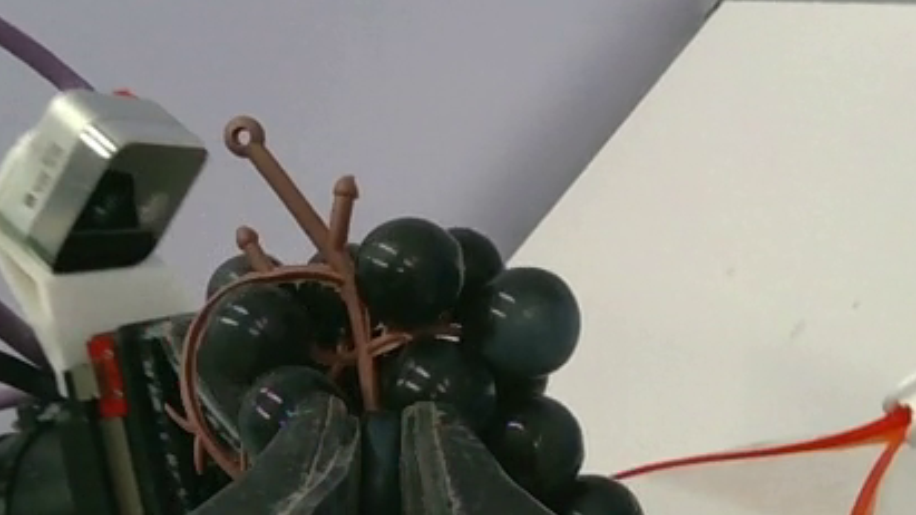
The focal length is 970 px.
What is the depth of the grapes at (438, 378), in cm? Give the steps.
Actual span: about 1.7 cm
Opposite edges: (385, 364), (494, 394)
Span in pixels = sqrt((494 - 385)^2 + (394 - 364)^2) = 113 px
Distance = focal length * actual span / span in pixels = 970 * 1.7 / 113 = 14.6 cm
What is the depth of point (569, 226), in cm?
75.6
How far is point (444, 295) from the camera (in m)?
0.15
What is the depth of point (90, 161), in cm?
23.0
